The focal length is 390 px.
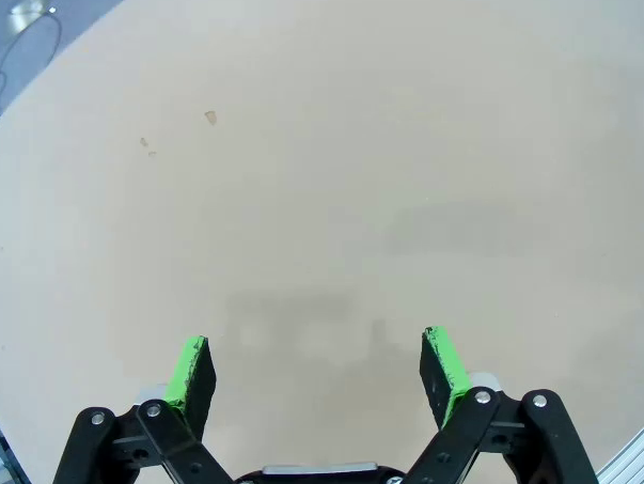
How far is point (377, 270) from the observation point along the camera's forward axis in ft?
0.812

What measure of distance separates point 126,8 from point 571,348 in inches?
19.01

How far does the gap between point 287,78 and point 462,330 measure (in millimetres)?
215

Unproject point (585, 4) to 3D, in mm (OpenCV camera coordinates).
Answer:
(244, -221, 248)

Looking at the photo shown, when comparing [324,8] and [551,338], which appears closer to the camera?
[551,338]

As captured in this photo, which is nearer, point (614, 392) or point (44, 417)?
point (614, 392)

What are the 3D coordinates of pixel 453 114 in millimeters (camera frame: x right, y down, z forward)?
(92, -90, 252)

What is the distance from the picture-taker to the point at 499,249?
240mm

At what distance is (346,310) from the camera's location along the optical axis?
24.7cm

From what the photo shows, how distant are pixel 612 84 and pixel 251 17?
30.8 cm

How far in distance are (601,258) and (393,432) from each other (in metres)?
0.195

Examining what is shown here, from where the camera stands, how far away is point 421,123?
253mm

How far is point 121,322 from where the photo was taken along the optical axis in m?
0.263

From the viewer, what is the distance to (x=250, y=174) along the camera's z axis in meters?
0.262

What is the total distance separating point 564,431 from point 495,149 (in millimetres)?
213

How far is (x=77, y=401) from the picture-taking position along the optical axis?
26.3cm

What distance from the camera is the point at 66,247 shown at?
276 mm

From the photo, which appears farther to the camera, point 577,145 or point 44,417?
point 44,417

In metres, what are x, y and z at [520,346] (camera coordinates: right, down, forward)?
(0.135, 0.071, 0.232)

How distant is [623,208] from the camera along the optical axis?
231 mm

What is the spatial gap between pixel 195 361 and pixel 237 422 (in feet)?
0.510
